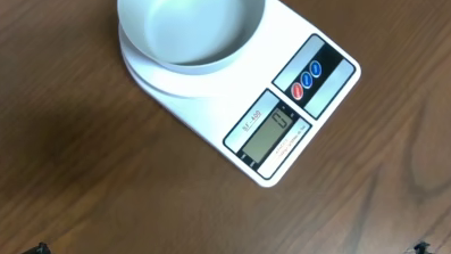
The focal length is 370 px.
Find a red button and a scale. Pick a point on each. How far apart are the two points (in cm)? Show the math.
Red button: at (297, 89), depth ≈ 34.9 cm
Scale: at (256, 106), depth ≈ 34.2 cm
Offset in the image plane ≈ 4.2 cm
Depth offset = 34.9 − 34.2 = 0.7 cm
Total distance = √(offset in the image plane² + depth offset²) = √(4.2² + 0.7²) = 4.3 cm
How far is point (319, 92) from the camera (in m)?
0.351
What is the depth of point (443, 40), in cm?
38.2
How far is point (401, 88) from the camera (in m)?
0.370
